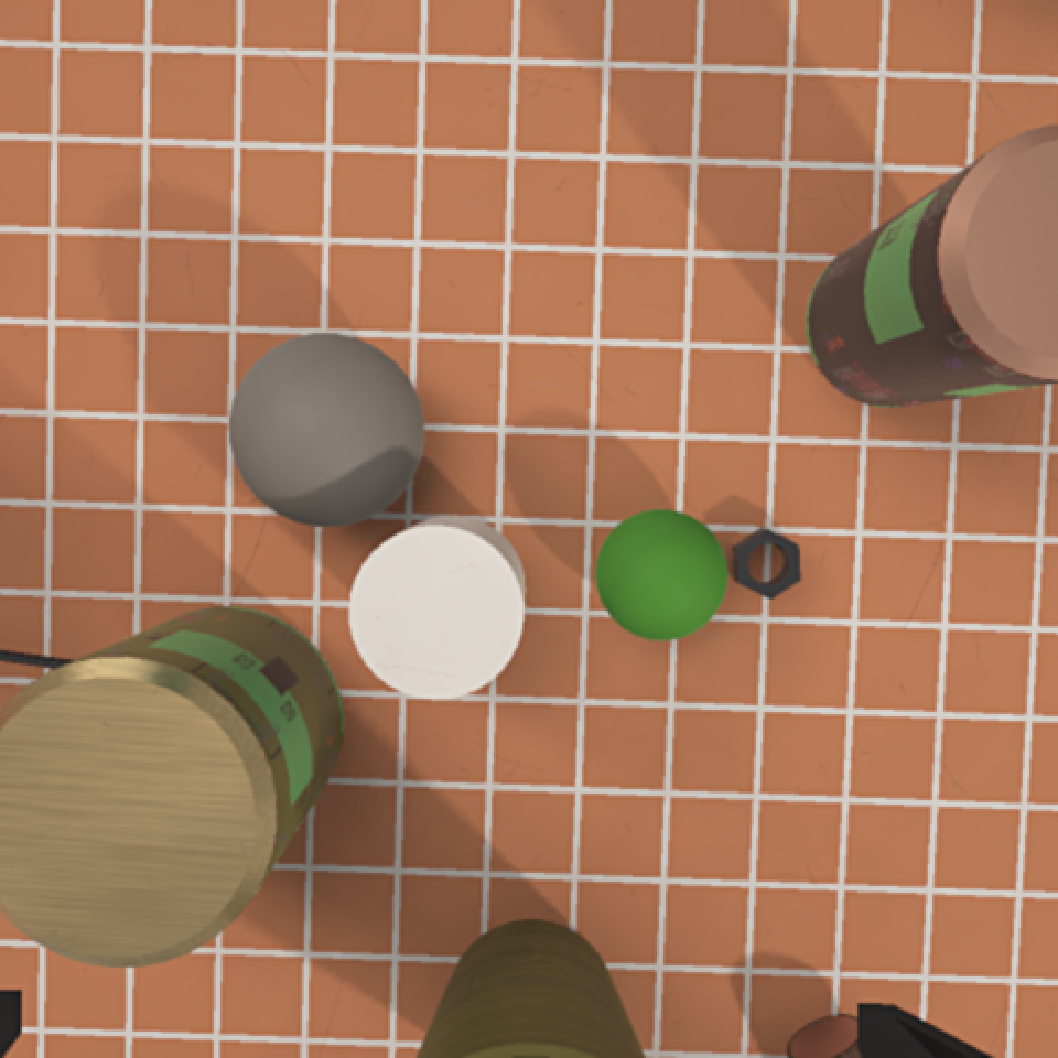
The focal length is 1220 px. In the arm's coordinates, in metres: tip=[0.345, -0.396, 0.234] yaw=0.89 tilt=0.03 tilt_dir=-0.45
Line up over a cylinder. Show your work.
Cylinder: at (439, 607)
Going straight down, the gripper lands at: (502, 642)
Gap right in the image ≈ -0.015 m
Gap up in the image ≈ 0.019 m
Image right, in the arm's axes = (cos(yaw), sin(yaw)) = (cos(0.89), sin(0.89)) = (0.629, 0.777)
Image up, in the arm's axes = (-sin(yaw), cos(yaw)) = (-0.777, 0.629)
Move = gap right × image right + gap up × image up = -0.015 × (0.629, 0.777) + 0.019 × (-0.777, 0.629) = (-0.024, 0.000) m
New position = tip + move = (0.345, -0.396) + (-0.024, 0.000) = (0.321, -0.396) m
Distance to move = √((-0.024)² + 0.000²) = 0.024 m
Already lined up (within 0.02 m)? 0.024 ≥ 0.02, so no
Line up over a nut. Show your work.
Nut: at (787, 563)
Going straight down, the gripper lands at: (502, 642)
Gap right in the image ≈ 0.089 m
Gap up in the image ≈ 0.027 m
Image right, in the arm's axes = (cos(yaw), sin(yaw)) = (cos(0.89), sin(0.89)) = (0.629, 0.777)
Image up, in the arm's axes = (-sin(yaw), cos(yaw)) = (-0.777, 0.629)
Move = gap right × image right + gap up × image up = 0.089 × (0.629, 0.777) + 0.027 × (-0.777, 0.629) = (0.035, 0.086) m
New position = tip + move = (0.345, -0.396) + (0.035, 0.086) = (0.380, -0.310) m
Distance to move = √(0.035² + 0.086²) = 0.093 m
Already lined up (within 0.02 m)? 0.093 ≥ 0.02, so no
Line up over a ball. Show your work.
Ball: at (662, 574)
Going straight down, the gripper lands at: (502, 642)
Gap right in the image ≈ 0.046 m
Gap up in the image ≈ 0.026 m
Image right, in the arm's axes = (cos(yaw), sin(yaw)) = (cos(0.89), sin(0.89)) = (0.629, 0.777)
Image up, in the arm's axes = (-sin(yaw), cos(yaw)) = (-0.777, 0.629)
Move = gap right × image right + gap up × image up = 0.046 × (0.629, 0.777) + 0.026 × (-0.777, 0.629) = (0.009, 0.052) m
New position = tip + move = (0.345, -0.396) + (0.009, 0.052) = (0.354, -0.344) m
Distance to move = √(0.009² + 0.052²) = 0.053 m
Already lined up (within 0.02 m)? 0.053 ≥ 0.02, so no
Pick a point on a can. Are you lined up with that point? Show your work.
Can: at (150, 785)
Going straight down, the gripper lands at: (502, 642)
Gap right in the image ≈ -0.079 m
Gap up in the image ≈ -0.019 m
Image right, in the arm's axes = (cos(yaw), sin(yaw)) = (cos(0.89), sin(0.89)) = (0.629, 0.777)
Image up, in the arm's axes = (-sin(yaw), cos(yaw)) = (-0.777, 0.629)
Move = gap right × image right + gap up × image up = -0.079 × (0.629, 0.777) + (-0.019) × (-0.777, 0.629) = (-0.035, -0.073) m
New position = tip + move = (0.345, -0.396) + (-0.035, -0.073) = (0.310, -0.469) m
Distance to move = √((-0.035)² + (-0.073)²) = 0.081 m
Lined up (within 0.02 m)? 0.081 ≥ 0.02, so no
